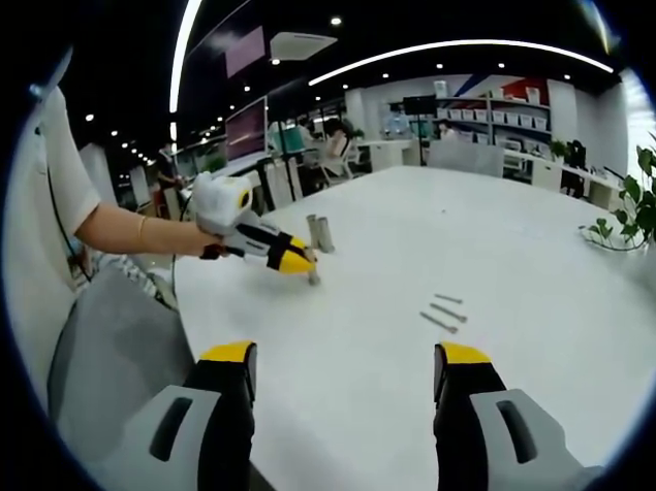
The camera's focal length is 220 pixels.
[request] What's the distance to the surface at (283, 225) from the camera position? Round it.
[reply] ~57 cm.
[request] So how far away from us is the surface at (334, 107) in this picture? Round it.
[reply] ~533 cm.
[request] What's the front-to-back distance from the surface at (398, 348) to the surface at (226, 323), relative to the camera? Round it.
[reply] ~7 cm.
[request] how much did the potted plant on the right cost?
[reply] can't tell what the plant cost from a photo.
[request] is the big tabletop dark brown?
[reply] no, it's white.
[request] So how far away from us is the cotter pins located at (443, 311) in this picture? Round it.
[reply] ~23 cm.
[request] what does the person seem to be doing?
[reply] they seem to be using a hand-held gripper to pick up or place a small metal piece on the table.
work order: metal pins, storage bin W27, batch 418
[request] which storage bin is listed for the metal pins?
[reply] bin W27
